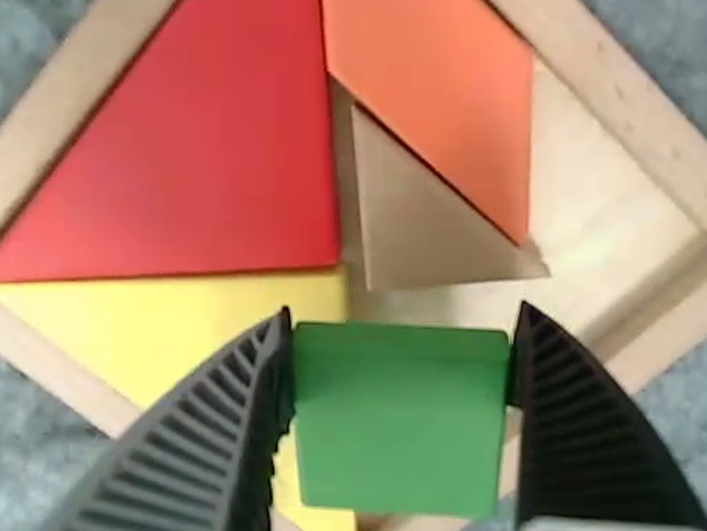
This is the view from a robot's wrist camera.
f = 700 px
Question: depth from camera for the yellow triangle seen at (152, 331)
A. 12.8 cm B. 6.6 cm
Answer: A. 12.8 cm

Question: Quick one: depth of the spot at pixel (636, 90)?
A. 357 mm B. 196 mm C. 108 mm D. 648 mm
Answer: C. 108 mm

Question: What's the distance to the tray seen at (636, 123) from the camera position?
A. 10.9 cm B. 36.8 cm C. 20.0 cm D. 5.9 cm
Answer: A. 10.9 cm

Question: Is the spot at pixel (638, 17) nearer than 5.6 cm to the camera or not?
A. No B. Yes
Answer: A. No

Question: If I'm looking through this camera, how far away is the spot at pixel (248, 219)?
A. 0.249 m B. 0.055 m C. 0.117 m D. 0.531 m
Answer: C. 0.117 m

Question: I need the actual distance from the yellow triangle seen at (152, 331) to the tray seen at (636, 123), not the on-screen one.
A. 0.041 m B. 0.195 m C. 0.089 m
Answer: C. 0.089 m

